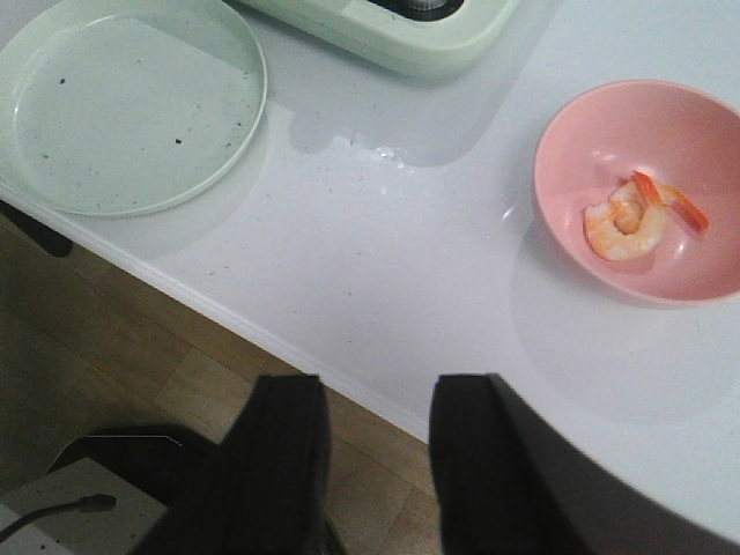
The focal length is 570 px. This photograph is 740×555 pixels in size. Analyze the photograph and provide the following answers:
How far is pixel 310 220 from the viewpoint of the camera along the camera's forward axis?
0.362 m

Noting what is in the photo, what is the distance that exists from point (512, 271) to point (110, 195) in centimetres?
25.7

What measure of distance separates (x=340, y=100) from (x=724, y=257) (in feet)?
0.835

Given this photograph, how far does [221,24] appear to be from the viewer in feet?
1.333

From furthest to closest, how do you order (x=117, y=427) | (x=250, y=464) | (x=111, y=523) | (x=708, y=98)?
(x=117, y=427) > (x=111, y=523) > (x=708, y=98) > (x=250, y=464)

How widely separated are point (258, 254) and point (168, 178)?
0.259 feet

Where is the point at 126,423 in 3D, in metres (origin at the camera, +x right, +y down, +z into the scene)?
(-0.470, 0.312, 1.122)

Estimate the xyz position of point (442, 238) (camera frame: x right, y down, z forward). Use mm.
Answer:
(48, -16, 359)

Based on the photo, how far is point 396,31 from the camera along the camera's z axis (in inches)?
13.43

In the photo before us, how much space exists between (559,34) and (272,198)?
0.789ft

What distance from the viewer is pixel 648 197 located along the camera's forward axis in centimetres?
33.5

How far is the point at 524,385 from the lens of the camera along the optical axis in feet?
1.067

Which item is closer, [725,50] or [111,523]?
[725,50]

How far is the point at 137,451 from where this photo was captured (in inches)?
38.69

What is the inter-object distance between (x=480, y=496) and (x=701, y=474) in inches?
11.53

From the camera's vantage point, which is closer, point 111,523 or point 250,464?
point 250,464

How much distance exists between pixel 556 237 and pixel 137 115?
0.928ft

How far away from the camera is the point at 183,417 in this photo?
44.10 inches

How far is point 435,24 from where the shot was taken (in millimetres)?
342

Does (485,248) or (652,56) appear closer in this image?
(485,248)

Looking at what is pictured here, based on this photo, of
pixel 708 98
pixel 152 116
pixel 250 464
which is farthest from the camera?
pixel 152 116

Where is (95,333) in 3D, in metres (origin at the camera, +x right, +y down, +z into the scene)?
(-0.560, 0.144, 1.184)

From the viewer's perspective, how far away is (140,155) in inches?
14.74
